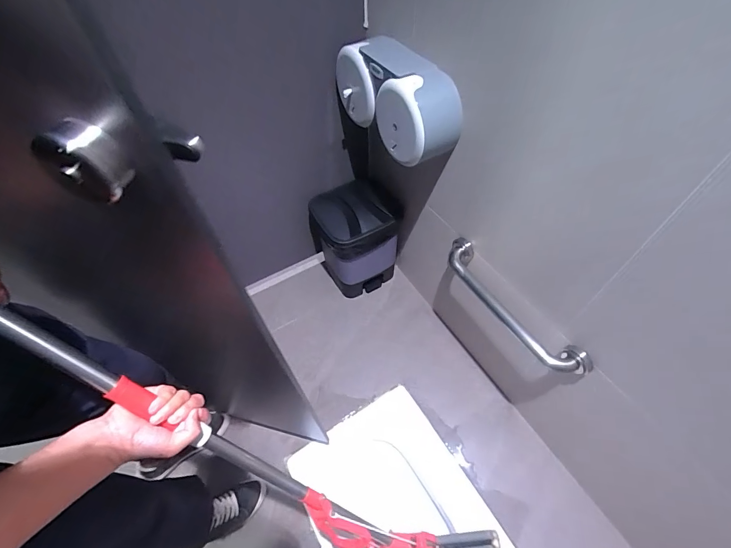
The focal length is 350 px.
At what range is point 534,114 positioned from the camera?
2.207 feet

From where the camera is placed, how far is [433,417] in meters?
1.077

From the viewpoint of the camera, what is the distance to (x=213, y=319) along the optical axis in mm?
936

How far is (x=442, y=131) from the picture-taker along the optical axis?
787mm

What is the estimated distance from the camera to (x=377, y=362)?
1.207 m

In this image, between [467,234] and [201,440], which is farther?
[467,234]

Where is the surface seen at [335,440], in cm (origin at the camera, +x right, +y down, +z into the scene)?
(-9.2, 51.3, 108.7)

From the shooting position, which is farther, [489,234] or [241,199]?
[241,199]

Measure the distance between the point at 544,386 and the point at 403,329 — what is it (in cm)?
49.2

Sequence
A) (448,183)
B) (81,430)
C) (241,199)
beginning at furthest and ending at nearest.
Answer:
(241,199)
(448,183)
(81,430)

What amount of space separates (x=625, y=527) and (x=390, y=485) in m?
0.570

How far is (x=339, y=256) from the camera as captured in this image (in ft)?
3.759

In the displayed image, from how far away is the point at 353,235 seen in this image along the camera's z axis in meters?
1.071

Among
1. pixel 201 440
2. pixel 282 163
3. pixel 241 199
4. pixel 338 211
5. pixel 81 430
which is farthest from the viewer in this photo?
pixel 241 199

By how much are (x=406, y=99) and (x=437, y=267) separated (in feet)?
2.531

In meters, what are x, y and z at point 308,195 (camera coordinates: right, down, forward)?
(-0.215, -0.294, 1.321)

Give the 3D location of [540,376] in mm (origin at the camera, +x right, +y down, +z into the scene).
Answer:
(452, 265, 910)

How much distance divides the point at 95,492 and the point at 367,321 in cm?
87.1

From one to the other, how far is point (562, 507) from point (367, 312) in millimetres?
788

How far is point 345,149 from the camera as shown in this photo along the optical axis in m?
1.146

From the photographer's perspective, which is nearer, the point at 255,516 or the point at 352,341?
the point at 255,516

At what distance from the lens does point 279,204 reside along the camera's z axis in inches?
53.81

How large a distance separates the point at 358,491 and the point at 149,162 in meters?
1.056
